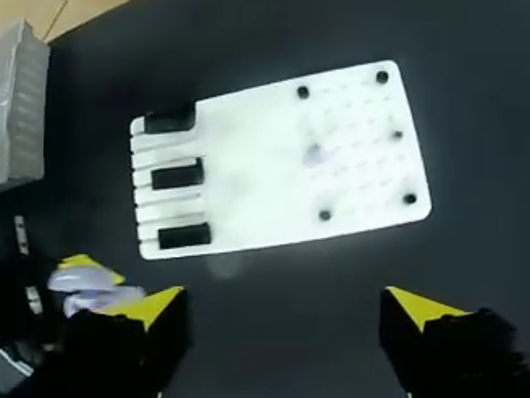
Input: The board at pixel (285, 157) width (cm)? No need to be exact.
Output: 16 centimeters.
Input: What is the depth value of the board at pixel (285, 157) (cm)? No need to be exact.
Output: 33 centimeters.
